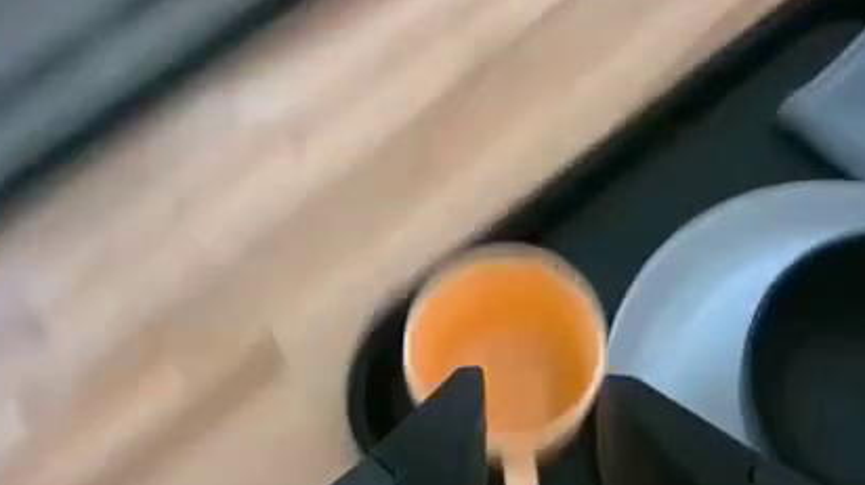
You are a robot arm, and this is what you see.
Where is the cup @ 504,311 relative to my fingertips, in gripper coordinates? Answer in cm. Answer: Right: 0.1 cm / down: 7.6 cm / forward: 21.7 cm
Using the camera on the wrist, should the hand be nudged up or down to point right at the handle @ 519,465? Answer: Down
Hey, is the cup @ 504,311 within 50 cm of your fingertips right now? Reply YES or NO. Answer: YES
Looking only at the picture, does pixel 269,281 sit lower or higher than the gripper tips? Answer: Higher
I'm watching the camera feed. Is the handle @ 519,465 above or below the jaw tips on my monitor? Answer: Below
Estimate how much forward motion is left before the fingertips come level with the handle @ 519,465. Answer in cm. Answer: 14.5 cm
